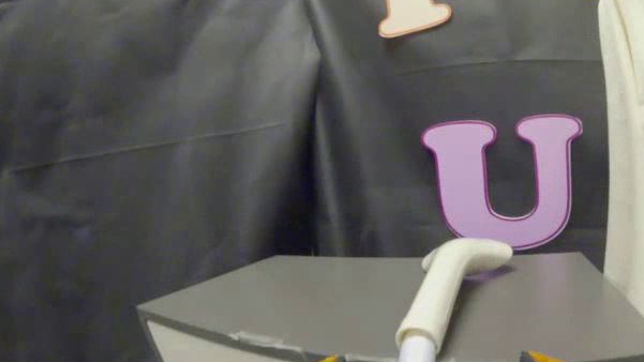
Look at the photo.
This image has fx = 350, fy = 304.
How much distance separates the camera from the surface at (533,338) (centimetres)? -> approx. 19.0cm
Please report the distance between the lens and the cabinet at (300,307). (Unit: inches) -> approx. 13.8in
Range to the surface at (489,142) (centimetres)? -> approx. 65.7cm
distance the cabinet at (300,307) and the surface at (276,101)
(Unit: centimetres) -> approx. 53.6cm
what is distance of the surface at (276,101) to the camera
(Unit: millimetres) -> approx. 751mm
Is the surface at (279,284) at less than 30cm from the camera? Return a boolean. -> false
